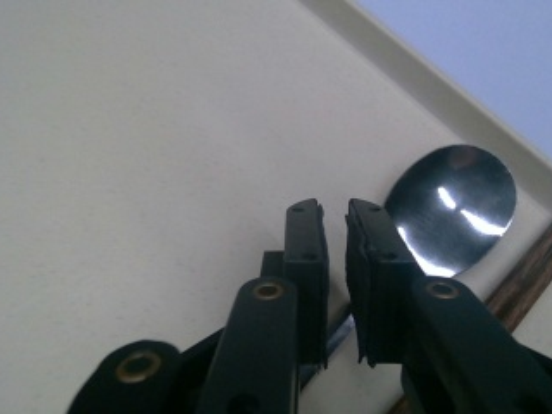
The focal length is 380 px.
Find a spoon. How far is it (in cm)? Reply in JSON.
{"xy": [451, 202], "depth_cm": 11.7}
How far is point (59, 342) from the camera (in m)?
0.11
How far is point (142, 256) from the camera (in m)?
0.12
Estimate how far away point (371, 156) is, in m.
0.14
